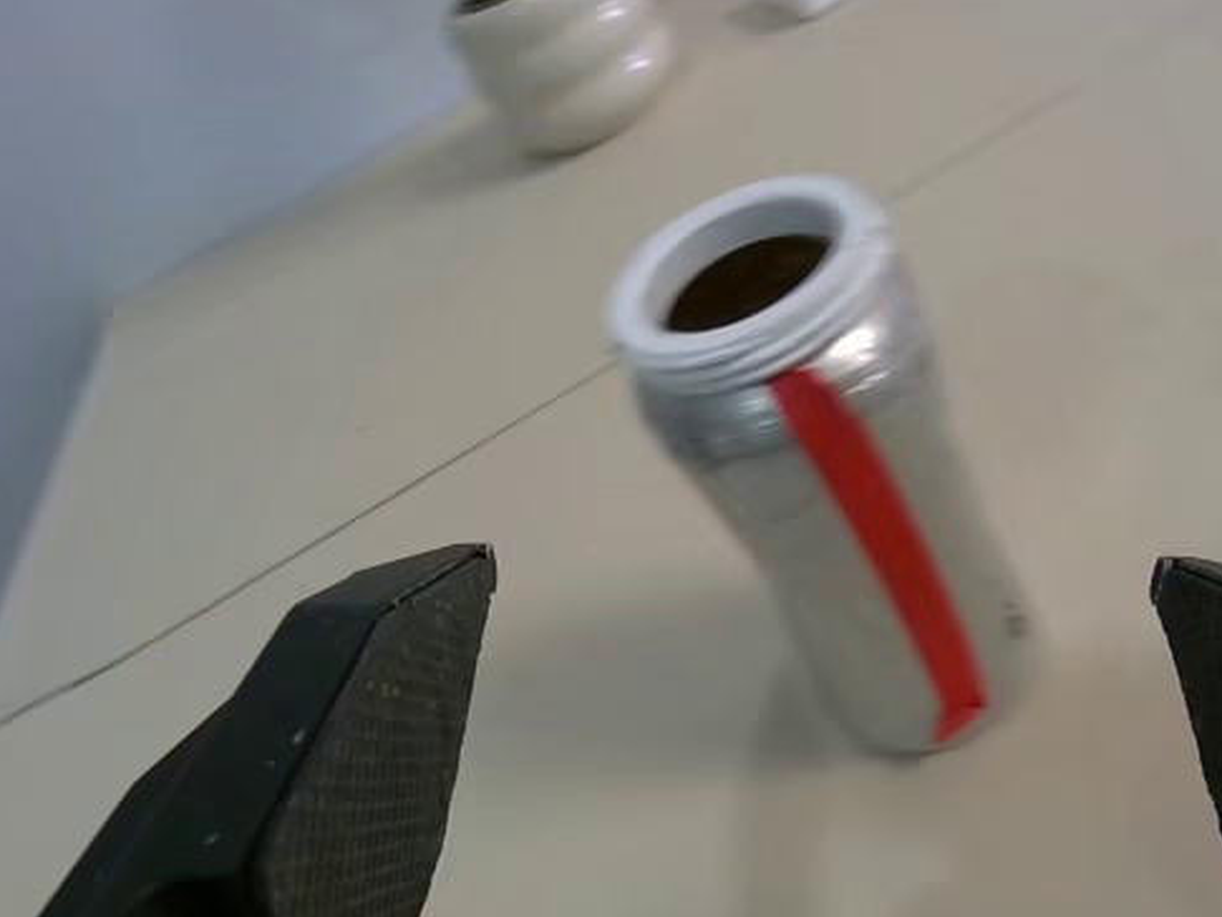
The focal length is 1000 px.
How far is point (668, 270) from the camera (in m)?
0.176
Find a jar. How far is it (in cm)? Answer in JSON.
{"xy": [822, 492], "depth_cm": 15.9}
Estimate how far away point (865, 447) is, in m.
0.155
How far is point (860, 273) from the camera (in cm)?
15.0
